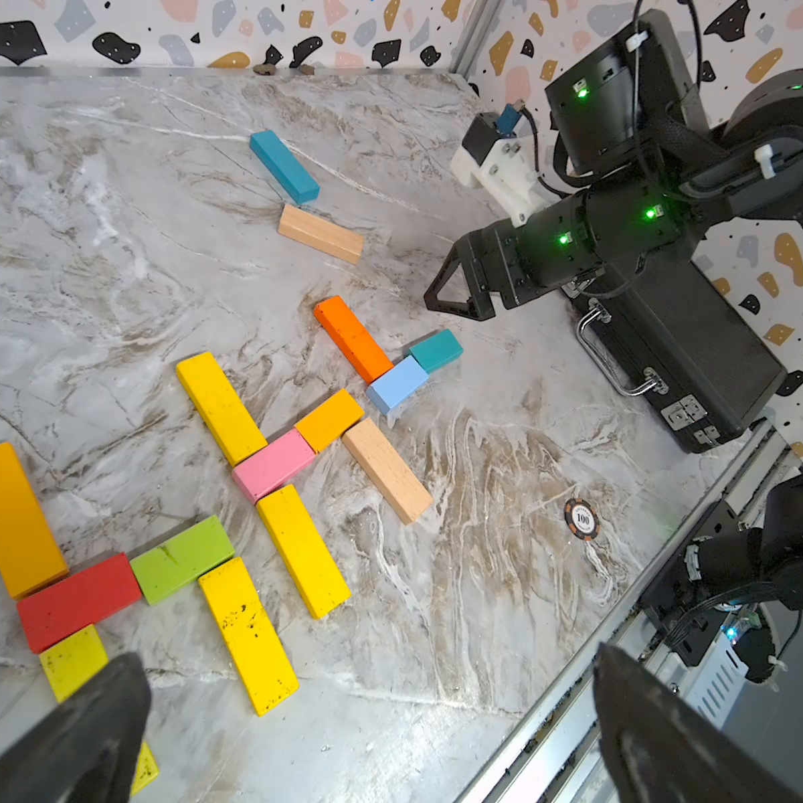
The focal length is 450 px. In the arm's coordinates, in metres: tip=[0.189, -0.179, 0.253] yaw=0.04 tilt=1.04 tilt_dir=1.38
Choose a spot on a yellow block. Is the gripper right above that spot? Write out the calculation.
Yellow block: at (227, 587)
Where the gripper would land: (236, 689)
Gap right in the picture ≈ -0.015 m
Gap up in the picture ≈ 0.055 m
Picture right, in the arm's axes = (cos(yaw), sin(yaw)) = (cos(0.04), sin(0.04)) = (0.999, 0.040)
Picture up, in the arm's axes = (-sin(yaw), cos(yaw)) = (-0.040, 0.999)
Move = gap right × picture right + gap up × picture up = -0.015 × (0.999, 0.040) + 0.055 × (-0.040, 0.999) = (-0.017, 0.054) m
New position = tip + move = (0.189, -0.179) + (-0.017, 0.054) = (0.172, -0.125) m
Length of the move = √((-0.017)² + 0.054²) = 0.057 m
Lined up (within 0.02 m)? 0.057 ≥ 0.02, so no
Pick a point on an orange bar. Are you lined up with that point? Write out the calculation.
Orange bar: at (352, 338)
Where the gripper would land: (236, 689)
Gap right in the picture ≈ 0.066 m
Gap up in the picture ≈ 0.271 m
Picture right, in the arm's axes = (cos(yaw), sin(yaw)) = (cos(0.04), sin(0.04)) = (0.999, 0.040)
Picture up, in the arm's axes = (-sin(yaw), cos(yaw)) = (-0.040, 0.999)
Move = gap right × picture right + gap up × picture up = 0.066 × (0.999, 0.040) + 0.271 × (-0.040, 0.999) = (0.055, 0.273) m
New position = tip + move = (0.189, -0.179) + (0.055, 0.273) = (0.244, 0.094) m
Length of the move = √(0.055² + 0.273²) = 0.278 m
Lined up (within 0.02 m)? 0.278 ≥ 0.02, so no
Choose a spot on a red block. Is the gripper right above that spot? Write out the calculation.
Red block: at (102, 589)
Where the gripper would land: (236, 689)
Gap right in the picture ≈ -0.088 m
Gap up in the picture ≈ 0.049 m
Picture right, in the arm's axes = (cos(yaw), sin(yaw)) = (cos(0.04), sin(0.04)) = (0.999, 0.040)
Picture up, in the arm's axes = (-sin(yaw), cos(yaw)) = (-0.040, 0.999)
Move = gap right × picture right + gap up × picture up = -0.088 × (0.999, 0.040) + 0.049 × (-0.040, 0.999) = (-0.090, 0.045) m
New position = tip + move = (0.189, -0.179) + (-0.090, 0.045) = (0.099, -0.134) m
Length of the move = √((-0.090)² + 0.045²) = 0.101 m
Lined up (within 0.02 m)? 0.101 ≥ 0.02, so no
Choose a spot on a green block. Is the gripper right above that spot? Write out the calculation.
Green block: at (196, 550)
Where the gripper would land: (236, 689)
Gap right in the picture ≈ -0.039 m
Gap up in the picture ≈ 0.076 m
Picture right, in the arm's axes = (cos(yaw), sin(yaw)) = (cos(0.04), sin(0.04)) = (0.999, 0.040)
Picture up, in the arm's axes = (-sin(yaw), cos(yaw)) = (-0.040, 0.999)
Move = gap right × picture right + gap up × picture up = -0.039 × (0.999, 0.040) + 0.076 × (-0.040, 0.999) = (-0.042, 0.074) m
New position = tip + move = (0.189, -0.179) + (-0.042, 0.074) = (0.147, -0.105) m
Length of the move = √((-0.042)² + 0.074²) = 0.085 m
Lined up (within 0.02 m)? 0.085 ≥ 0.02, so no
